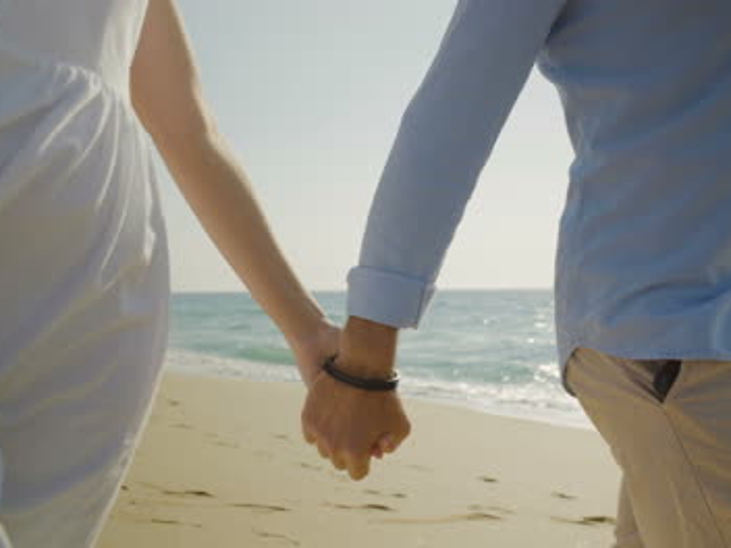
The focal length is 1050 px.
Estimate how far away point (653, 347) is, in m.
1.274
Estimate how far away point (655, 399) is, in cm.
128.8
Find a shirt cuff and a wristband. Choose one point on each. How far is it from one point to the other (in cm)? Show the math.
Shirt cuff: pixel (387, 297), depth ≈ 131.6 cm
Wristband: pixel (360, 380), depth ≈ 129.9 cm
Difference across the image ≈ 10.7 cm
Depth difference = 131.6 - 129.9 = 1.7 cm
Distance = √(difference across the image² + depth difference²) = √(10.7² + 1.7²) = 10.8 cm
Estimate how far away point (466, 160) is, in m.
1.329
